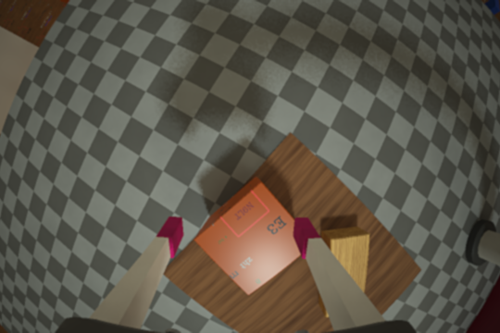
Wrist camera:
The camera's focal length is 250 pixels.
To grasp pixel (435, 250), the jaws have to slide right.
In the wrist camera view, aligning the jaws with the box seen at (250, 237) takes a move of 0.011 m to the right and 0.035 m down.
By my estimate, the block seen at (348, 253) is 0.268 m from the camera.
To line up with the block seen at (348, 253), the gripper must shift right.
I need to move sideways to line up with pixel (343, 179), and the move is 0.143 m to the right.
In the gripper frame, the block seen at (348, 253)'s up/down displacement from the approach line is 0.090 m down.
The camera sees the box seen at (250, 237) at a depth of 0.215 m.
